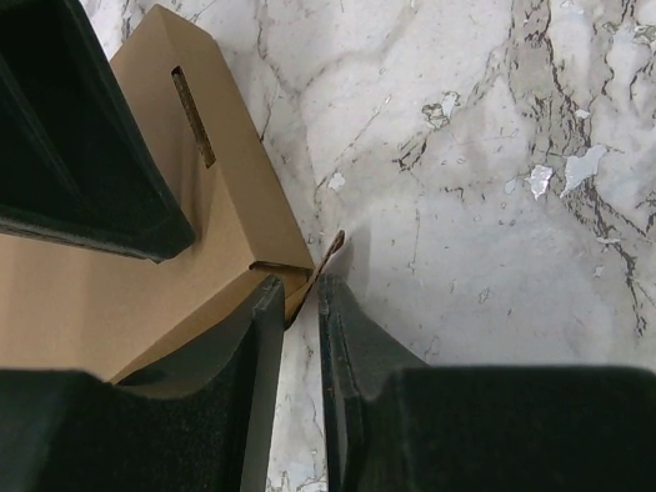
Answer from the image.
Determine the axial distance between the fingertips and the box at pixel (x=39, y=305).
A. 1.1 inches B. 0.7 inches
A
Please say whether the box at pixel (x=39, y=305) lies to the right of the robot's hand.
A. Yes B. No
B
